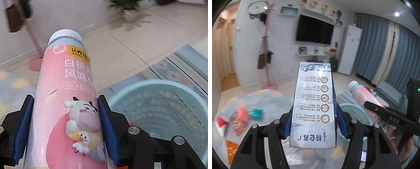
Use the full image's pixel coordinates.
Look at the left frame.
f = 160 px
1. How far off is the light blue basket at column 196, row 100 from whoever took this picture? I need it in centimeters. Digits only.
33.3
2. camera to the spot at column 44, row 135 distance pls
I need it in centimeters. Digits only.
8.1
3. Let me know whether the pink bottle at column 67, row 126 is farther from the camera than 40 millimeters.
yes
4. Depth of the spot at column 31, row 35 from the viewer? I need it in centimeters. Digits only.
142.3
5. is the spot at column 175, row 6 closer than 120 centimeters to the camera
no
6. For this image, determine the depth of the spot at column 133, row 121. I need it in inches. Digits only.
18.4
